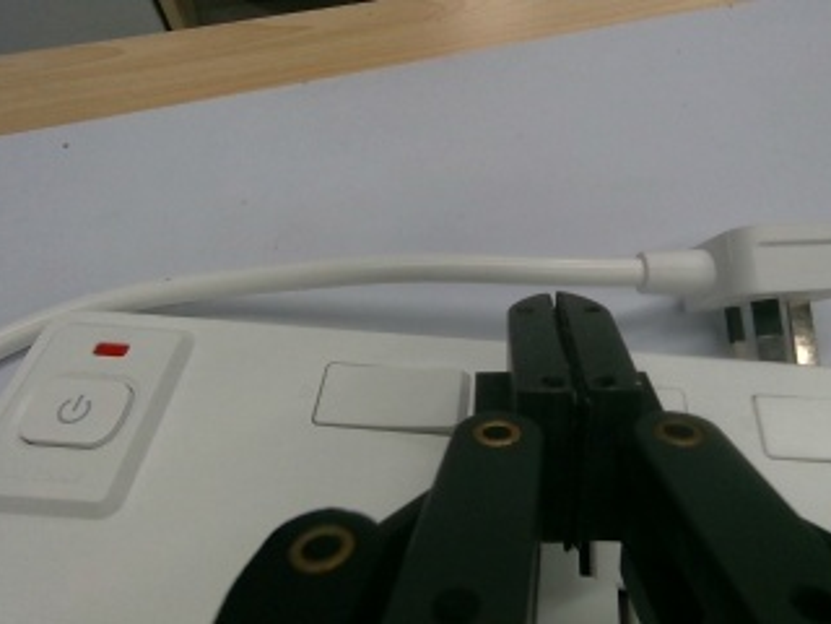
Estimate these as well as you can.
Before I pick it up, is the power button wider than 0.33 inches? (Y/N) Y
